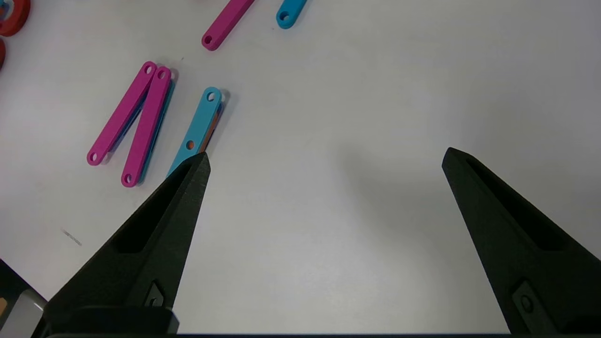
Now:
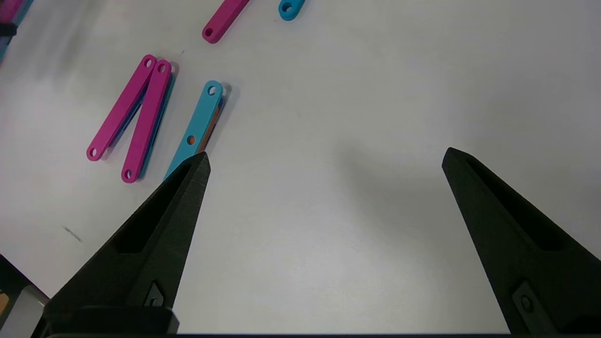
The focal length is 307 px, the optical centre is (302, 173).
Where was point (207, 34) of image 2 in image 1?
[207, 42]
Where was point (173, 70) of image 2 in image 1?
[172, 77]
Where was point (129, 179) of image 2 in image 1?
[129, 183]
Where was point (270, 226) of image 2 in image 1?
[268, 229]
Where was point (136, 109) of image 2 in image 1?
[136, 114]
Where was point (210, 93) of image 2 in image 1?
[209, 99]
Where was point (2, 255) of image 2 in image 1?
[2, 260]
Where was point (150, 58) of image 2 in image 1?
[150, 65]
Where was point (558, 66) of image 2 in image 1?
[546, 73]
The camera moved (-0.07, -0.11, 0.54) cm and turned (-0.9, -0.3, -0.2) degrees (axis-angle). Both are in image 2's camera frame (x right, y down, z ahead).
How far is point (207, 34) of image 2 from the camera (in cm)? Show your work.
In image 1: (207, 42)
Lens distortion: small
Corrected for the turn = (207, 42) rotated by (0.9, 0.3, 0.2) degrees = (209, 36)
Parallax in x = 209 − 207 = 2 px, too small to triangulate
Depth by eye ≈ 30.5 cm
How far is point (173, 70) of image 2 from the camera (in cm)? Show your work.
In image 1: (172, 77)
Lens distortion: small
Corrected for the turn = (172, 77) rotated by (0.9, 0.3, 0.2) degrees = (174, 71)
Parallax in x = 174 − 173 = 1 px, too small to triangulate
Depth by eye ≈ 31.8 cm
